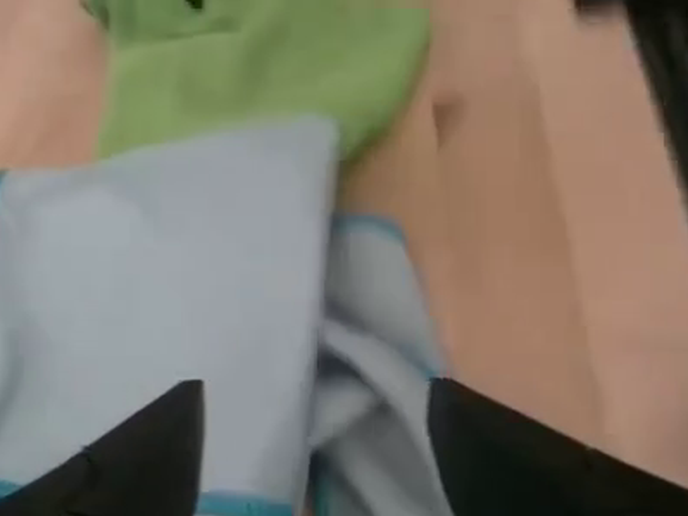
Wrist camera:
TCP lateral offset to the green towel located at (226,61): 3.1 centimetres to the left
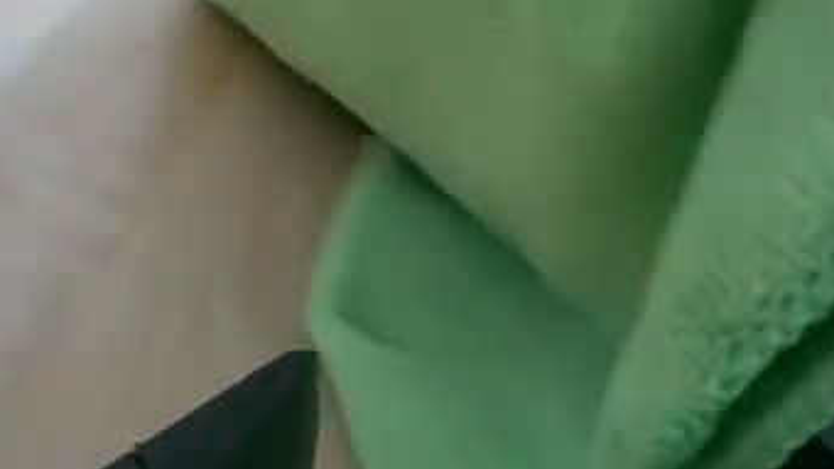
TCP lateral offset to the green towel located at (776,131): 2.1 centimetres to the right
